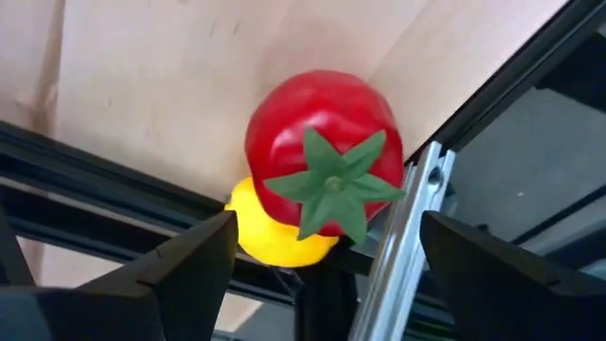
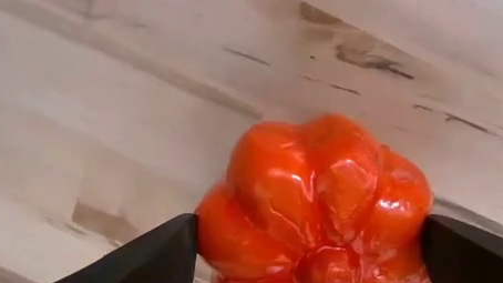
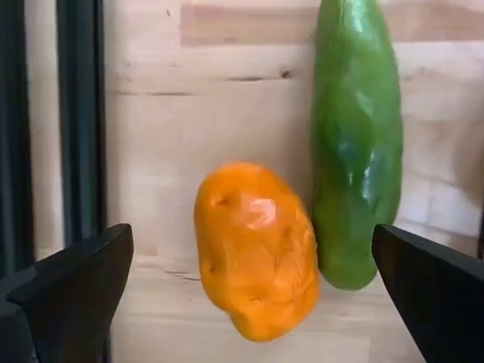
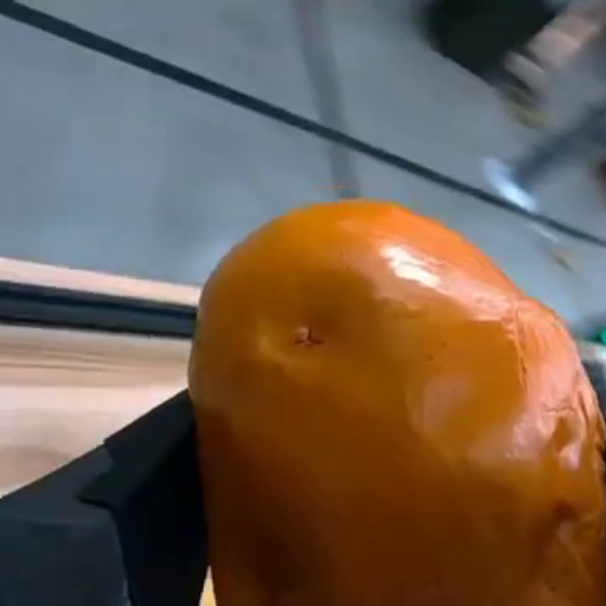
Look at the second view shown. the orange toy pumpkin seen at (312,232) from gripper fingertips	0.011 m
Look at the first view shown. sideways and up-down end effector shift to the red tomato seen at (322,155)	0.004 m left / 0.024 m up
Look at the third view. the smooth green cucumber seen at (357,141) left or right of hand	Right
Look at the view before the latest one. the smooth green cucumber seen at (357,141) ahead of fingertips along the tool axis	0.053 m
